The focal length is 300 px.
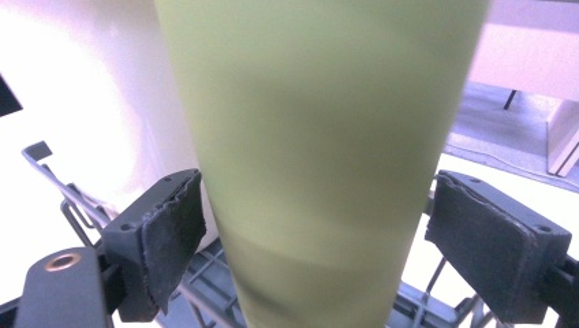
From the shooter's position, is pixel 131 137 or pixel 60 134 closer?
pixel 60 134

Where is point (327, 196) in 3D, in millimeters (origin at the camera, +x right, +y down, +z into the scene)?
(7, 6, 51)

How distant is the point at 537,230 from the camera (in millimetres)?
62

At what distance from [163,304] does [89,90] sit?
0.079 metres

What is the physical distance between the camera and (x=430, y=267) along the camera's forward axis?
22.1cm

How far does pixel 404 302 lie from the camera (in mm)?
159

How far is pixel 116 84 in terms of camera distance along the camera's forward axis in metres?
0.107

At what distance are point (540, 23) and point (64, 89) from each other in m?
1.517

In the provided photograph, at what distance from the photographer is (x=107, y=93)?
0.107 metres

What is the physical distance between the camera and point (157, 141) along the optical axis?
12.4cm

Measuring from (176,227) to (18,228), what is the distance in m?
0.268

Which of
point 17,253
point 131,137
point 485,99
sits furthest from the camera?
point 485,99

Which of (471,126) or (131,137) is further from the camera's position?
(471,126)

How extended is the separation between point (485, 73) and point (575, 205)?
4.191 feet

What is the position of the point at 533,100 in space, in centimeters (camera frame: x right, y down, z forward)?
(155.4, -40.3, 187.3)

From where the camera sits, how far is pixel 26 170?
0.312m

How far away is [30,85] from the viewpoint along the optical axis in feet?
0.345

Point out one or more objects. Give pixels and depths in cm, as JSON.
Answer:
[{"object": "bottle", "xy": [321, 157], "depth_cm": 4.7}]
